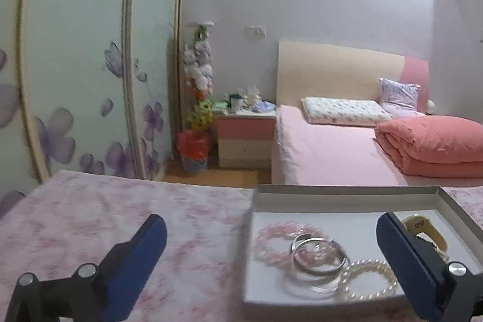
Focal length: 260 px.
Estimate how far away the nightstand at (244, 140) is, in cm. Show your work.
Physical size ≈ 46.4 cm
Opposite edges: (244, 167), (245, 110)
Apparent size = √((245 - 244)² + (167 - 110)²) = 57 px
Distance from the camera = focal length · physical size / apparent size = 260 · 46.4 / 57 = 211.6 cm
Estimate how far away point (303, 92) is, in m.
2.122
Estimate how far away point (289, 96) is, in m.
2.131
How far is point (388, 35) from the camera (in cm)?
202.6
